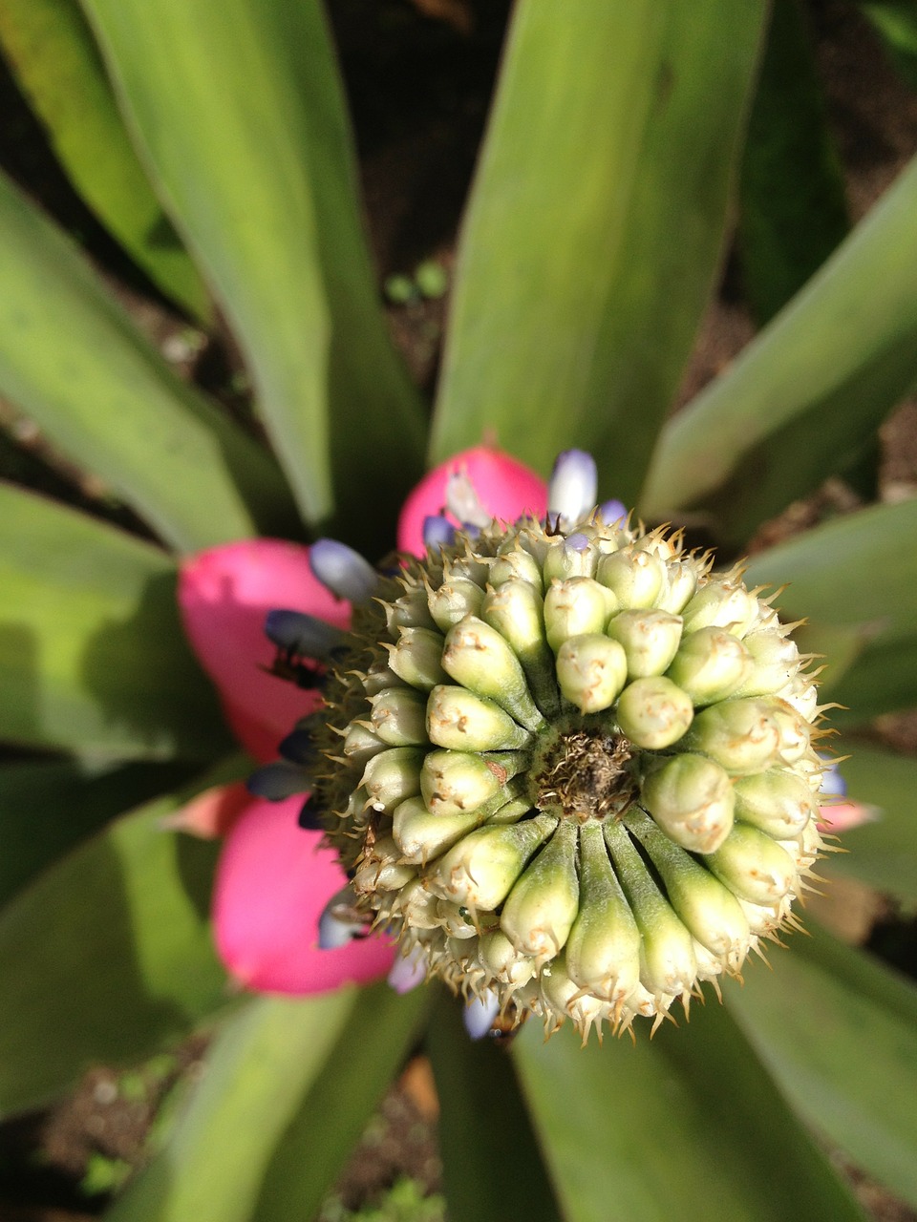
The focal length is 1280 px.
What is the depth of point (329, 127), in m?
0.216
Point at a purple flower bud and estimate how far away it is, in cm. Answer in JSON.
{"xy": [302, 634], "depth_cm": 18.4}
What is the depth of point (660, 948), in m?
0.142
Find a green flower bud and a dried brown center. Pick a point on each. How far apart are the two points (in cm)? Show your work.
Green flower bud: pixel (602, 926), depth ~ 14.0 cm
Dried brown center: pixel (585, 775), depth ~ 14.2 cm
Gap in the image plane ~ 1.6 cm
Depth gap = 14.2 - 14.0 = 0.2 cm
Distance = sqrt(gap in the image plane**2 + depth gap**2) = sqrt(1.6**2 + 0.2**2) = 1.6 cm
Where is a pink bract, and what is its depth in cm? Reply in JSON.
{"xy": [240, 629], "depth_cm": 20.9}
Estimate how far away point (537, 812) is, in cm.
15.0
